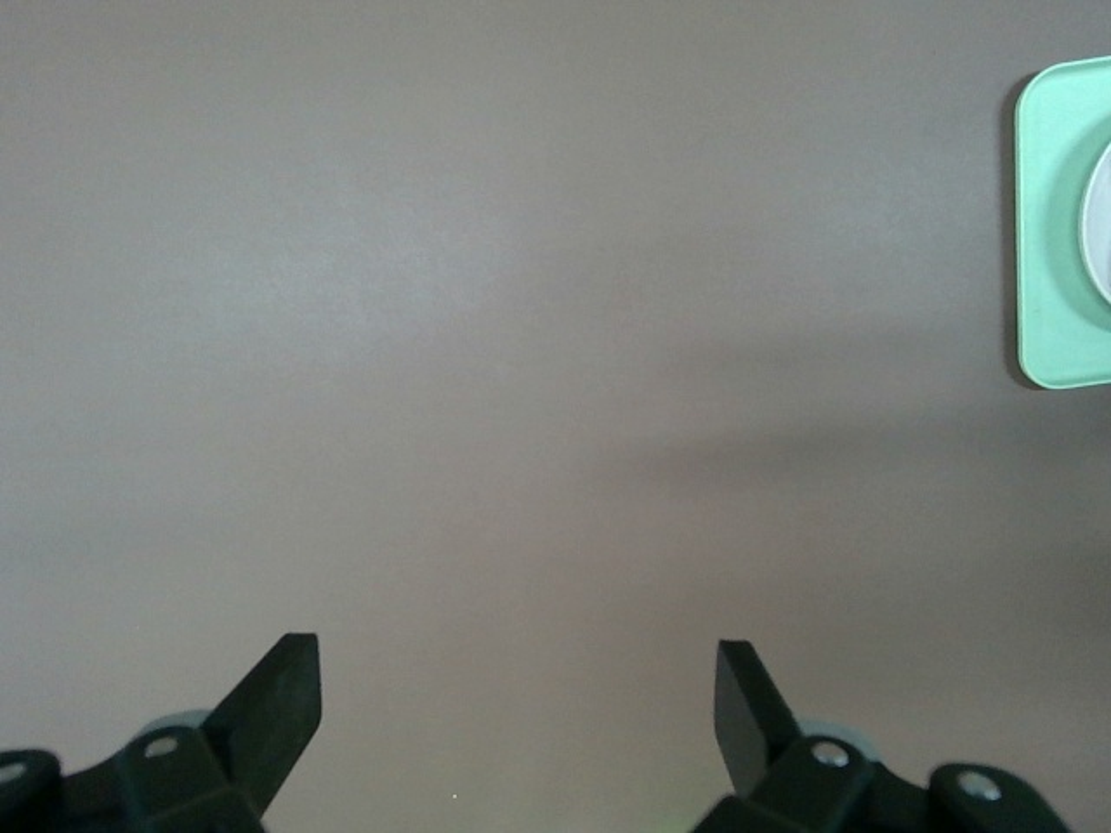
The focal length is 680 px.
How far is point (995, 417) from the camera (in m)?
0.59
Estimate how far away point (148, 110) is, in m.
0.55
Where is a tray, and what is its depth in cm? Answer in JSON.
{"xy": [1049, 242], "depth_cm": 56.2}
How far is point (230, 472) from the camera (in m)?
0.60
